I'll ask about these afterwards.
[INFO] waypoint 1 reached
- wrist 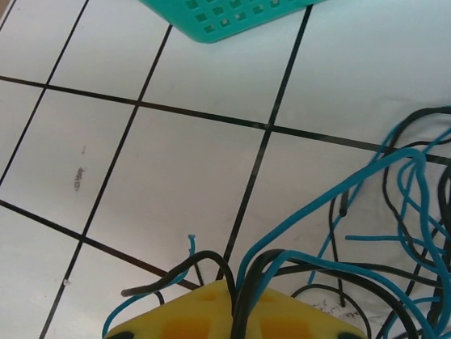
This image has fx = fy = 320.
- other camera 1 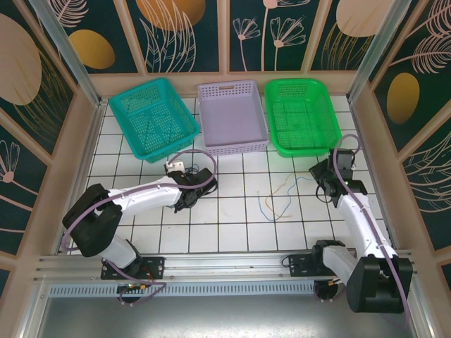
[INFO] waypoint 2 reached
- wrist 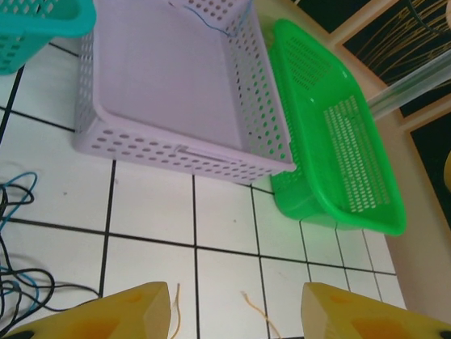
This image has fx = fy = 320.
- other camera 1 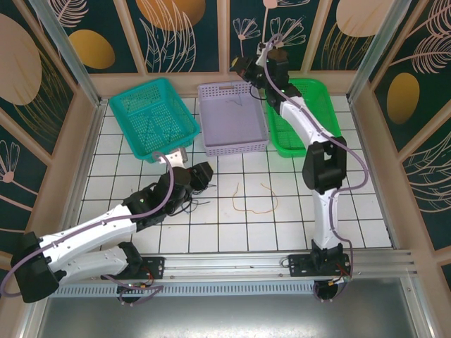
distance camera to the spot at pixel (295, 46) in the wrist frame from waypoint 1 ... 7.9 inches
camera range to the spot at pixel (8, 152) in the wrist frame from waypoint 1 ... 10.3 inches
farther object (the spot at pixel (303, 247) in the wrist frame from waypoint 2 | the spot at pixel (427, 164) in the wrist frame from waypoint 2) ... The spot at pixel (427, 164) in the wrist frame from waypoint 2
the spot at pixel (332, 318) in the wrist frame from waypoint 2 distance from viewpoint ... 2.7 inches
